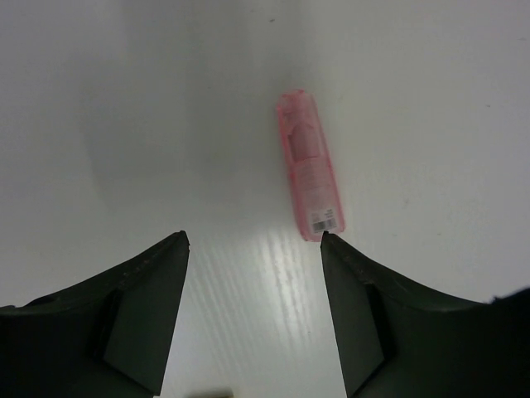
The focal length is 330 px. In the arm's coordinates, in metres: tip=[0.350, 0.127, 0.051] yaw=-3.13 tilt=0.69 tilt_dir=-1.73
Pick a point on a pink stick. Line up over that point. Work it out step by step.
Pink stick: pixel (308, 166)
Where the gripper would land: (245, 217)
Error right in the picture: about 0.033 m
Error up in the picture: about 0.030 m
Picture right, in the arm's axes = (cos(yaw), sin(yaw)) = (cos(-3.13), sin(-3.13)) = (-1.000, -0.012)
Picture up, in the arm's axes = (-sin(yaw), cos(yaw)) = (0.012, -1.000)
Move = error right * picture right + error up * picture up = 0.033 * (-1.000, -0.012) + 0.030 * (0.012, -1.000) = (-0.033, -0.030) m
Goal = tip + move = (0.350, 0.127) + (-0.033, -0.030) = (0.317, 0.097) m
Distance to move = sqrt((-0.033)^2 + (-0.030)^2) = 0.045 m
Lined up before moving (within 0.02 m)? 0.045 >= 0.02, so no
